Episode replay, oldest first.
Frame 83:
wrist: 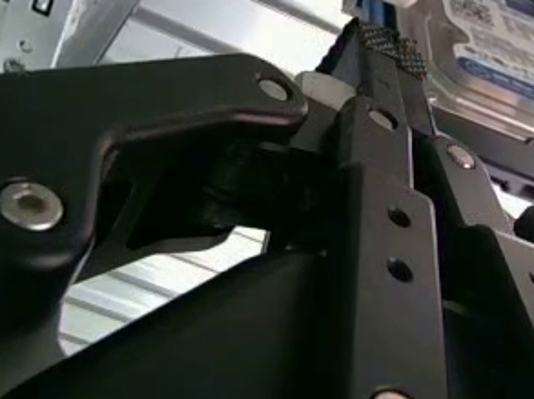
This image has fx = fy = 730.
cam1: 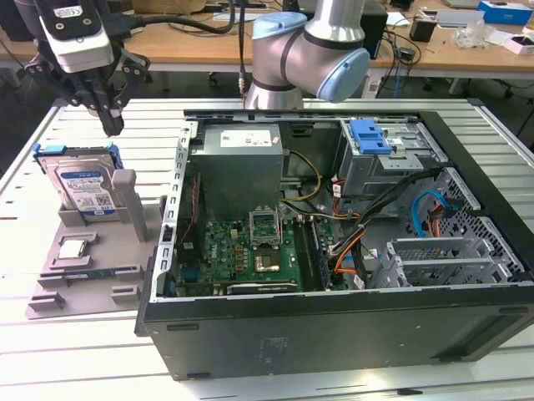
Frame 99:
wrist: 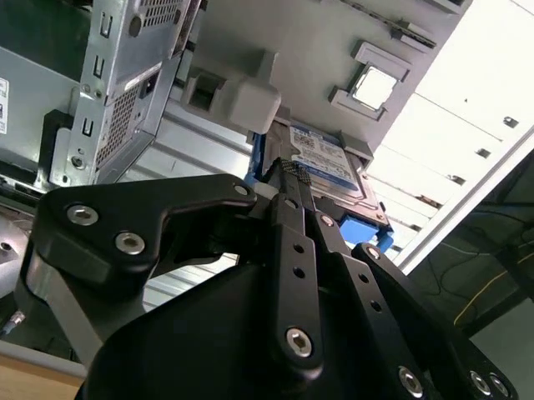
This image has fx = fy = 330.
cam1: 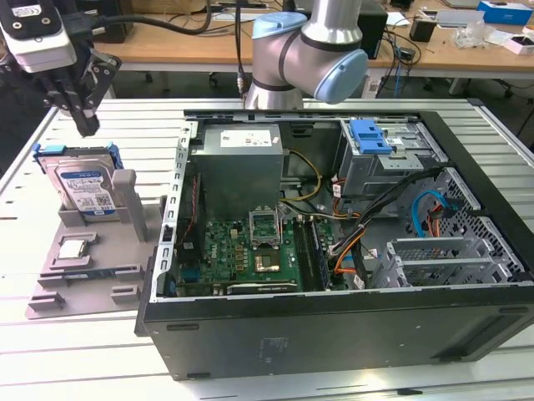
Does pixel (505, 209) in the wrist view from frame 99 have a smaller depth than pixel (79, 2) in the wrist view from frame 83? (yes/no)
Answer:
no
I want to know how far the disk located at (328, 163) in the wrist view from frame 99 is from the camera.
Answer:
288 millimeters
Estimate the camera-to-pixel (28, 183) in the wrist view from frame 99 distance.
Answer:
221 millimeters
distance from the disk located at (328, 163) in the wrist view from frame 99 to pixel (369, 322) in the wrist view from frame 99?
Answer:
222 millimeters
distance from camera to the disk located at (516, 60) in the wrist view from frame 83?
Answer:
277 millimeters
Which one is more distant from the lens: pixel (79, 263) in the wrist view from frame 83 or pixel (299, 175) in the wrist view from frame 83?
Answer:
pixel (299, 175) in the wrist view from frame 83
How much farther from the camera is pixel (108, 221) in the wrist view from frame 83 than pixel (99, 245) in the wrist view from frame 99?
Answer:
29 millimeters
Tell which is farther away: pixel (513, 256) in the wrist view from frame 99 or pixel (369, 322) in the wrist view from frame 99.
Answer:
pixel (513, 256) in the wrist view from frame 99
